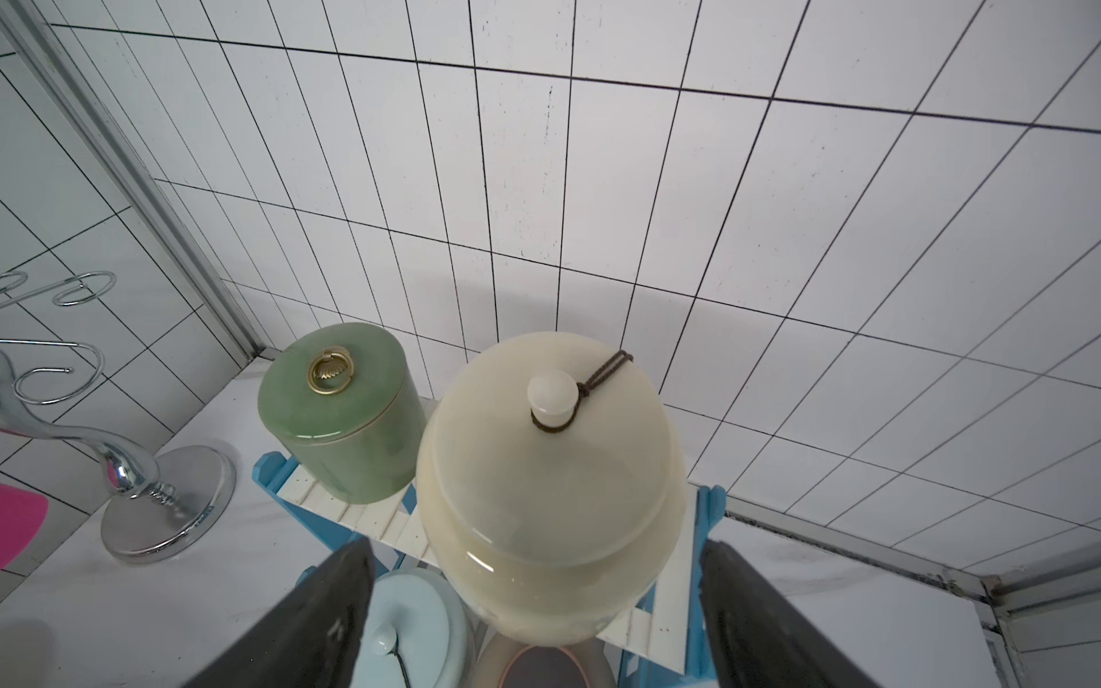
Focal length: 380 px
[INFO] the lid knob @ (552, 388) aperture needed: 0.019m
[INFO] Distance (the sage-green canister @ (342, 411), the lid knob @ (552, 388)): 0.121m
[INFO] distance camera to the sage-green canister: 0.202m
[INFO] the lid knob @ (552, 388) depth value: 0.150m
